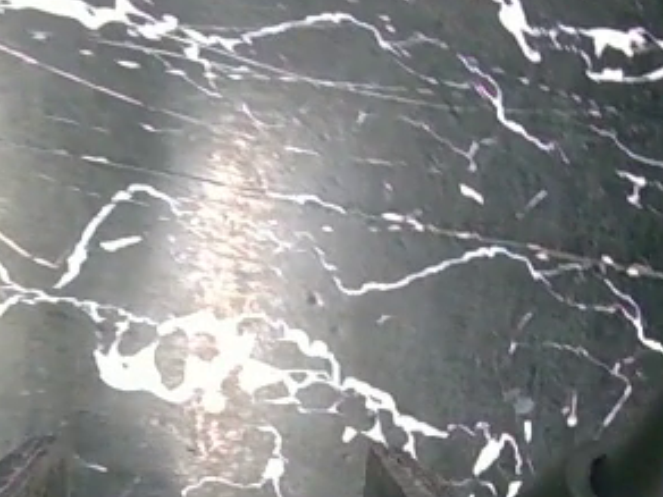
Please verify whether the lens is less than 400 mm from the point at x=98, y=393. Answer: Yep
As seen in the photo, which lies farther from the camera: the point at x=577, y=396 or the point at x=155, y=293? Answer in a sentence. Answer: Ranking the point at x=577, y=396 and the point at x=155, y=293 by depth, the farther comes out as the point at x=577, y=396.
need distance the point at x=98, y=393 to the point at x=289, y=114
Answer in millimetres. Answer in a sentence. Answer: The real-world distance between the point at x=98, y=393 and the point at x=289, y=114 is approximately 102 mm.
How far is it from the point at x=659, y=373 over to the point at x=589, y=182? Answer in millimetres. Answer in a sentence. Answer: distance from the point at x=659, y=373 to the point at x=589, y=182 is roughly 69 mm
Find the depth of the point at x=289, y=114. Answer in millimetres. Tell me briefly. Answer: The point at x=289, y=114 sits 275 mm from the camera.
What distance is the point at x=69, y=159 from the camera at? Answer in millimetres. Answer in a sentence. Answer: In camera coordinates, the point at x=69, y=159 has a depth of 246 mm.
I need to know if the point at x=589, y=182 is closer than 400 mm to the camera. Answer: Yep
